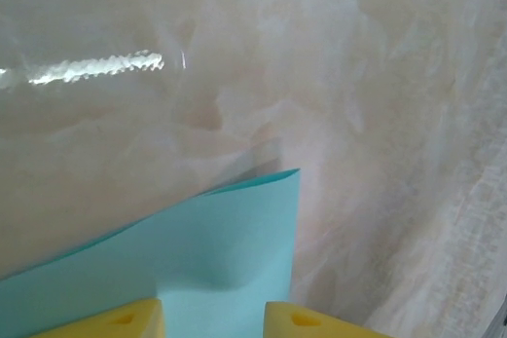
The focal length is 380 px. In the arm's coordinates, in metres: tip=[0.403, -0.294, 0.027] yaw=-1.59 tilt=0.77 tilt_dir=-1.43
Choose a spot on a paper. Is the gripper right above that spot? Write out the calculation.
Paper: at (196, 253)
Spot straight below the gripper: (192, 304)
Offset right in the picture ~ 0.002 m
Offset up in the picture ~ 0.014 m
Picture right, in the arm's axes = (cos(yaw), sin(yaw)) = (cos(-1.59), sin(-1.59)) = (-0.019, -1.000)
Picture up, in the arm's axes = (-sin(yaw), cos(yaw)) = (1.000, -0.019)
Move = offset right * picture right + offset up * picture up = 0.002 * (-0.019, -1.000) + 0.014 * (1.000, -0.019) = (0.014, -0.002) m
Goal = tip + move = (0.403, -0.294) + (0.014, -0.002) = (0.417, -0.296) m
Length of the move = sqrt(0.014**2 + (-0.002)**2) = 0.014 m
Lined up (within 0.02 m)? 0.014 < 0.02, so yes
